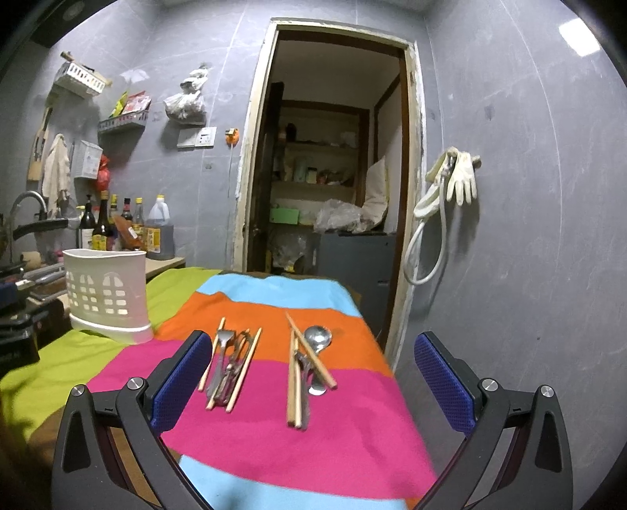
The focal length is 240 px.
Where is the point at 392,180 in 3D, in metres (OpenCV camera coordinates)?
(0.578, -0.581, 1.583)

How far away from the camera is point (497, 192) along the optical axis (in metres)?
0.57

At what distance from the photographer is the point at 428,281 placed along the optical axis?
2.908ft

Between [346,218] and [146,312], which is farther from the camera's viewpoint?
[346,218]

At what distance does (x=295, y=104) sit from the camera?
1943 millimetres

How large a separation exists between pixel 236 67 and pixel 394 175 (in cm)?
121.7

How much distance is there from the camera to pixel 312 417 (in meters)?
0.19

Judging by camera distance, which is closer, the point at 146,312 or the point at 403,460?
the point at 403,460

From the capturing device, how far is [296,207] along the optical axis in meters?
2.20

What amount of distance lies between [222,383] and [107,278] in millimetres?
214

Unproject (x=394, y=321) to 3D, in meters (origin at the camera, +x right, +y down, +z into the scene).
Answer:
(0.388, 0.275, 1.046)

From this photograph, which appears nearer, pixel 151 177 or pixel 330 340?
pixel 330 340

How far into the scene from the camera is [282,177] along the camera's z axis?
6.847 ft

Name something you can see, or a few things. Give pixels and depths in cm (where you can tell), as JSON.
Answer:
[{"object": "grey wall", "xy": [528, 274]}, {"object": "open doorway", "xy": [332, 177], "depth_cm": 214.5}, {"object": "cloth-covered table", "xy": [313, 451], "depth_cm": 15.2}]

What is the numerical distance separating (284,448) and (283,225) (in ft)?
6.74

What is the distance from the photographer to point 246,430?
0.17 metres

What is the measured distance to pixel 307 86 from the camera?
6.128 feet

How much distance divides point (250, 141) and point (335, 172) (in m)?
1.42
